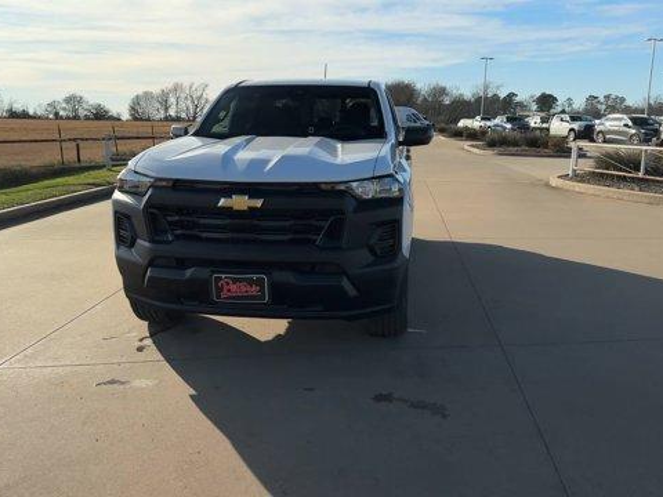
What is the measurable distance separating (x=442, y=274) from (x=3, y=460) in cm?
440

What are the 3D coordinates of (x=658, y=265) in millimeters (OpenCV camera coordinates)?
(3369, 178, 6958)

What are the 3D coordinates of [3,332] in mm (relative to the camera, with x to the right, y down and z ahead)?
(-2406, 613, 4846)

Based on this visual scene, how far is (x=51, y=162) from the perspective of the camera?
2122 centimetres

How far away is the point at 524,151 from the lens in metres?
27.0

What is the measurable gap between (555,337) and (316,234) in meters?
2.06

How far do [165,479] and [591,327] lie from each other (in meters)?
3.38

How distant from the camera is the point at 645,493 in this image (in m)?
2.91

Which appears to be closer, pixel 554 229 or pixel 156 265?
pixel 156 265

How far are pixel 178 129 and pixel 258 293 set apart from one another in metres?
2.76

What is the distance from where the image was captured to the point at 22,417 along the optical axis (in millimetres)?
3545

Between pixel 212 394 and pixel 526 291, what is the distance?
3212 millimetres

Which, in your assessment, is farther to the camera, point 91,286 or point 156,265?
point 91,286

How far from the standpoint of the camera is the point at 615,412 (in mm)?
3660

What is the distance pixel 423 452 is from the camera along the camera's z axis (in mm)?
3225

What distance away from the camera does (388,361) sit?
436 centimetres

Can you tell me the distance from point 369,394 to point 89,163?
62.0 feet

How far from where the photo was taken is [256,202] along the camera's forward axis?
374 cm

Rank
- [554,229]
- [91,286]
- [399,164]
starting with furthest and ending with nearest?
[554,229] → [91,286] → [399,164]

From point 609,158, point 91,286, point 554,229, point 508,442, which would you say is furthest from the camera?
point 609,158

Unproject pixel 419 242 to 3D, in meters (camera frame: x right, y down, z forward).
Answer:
(1.06, -0.08, 8.09)

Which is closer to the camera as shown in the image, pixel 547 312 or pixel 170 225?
pixel 170 225

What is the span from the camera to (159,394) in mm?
3845
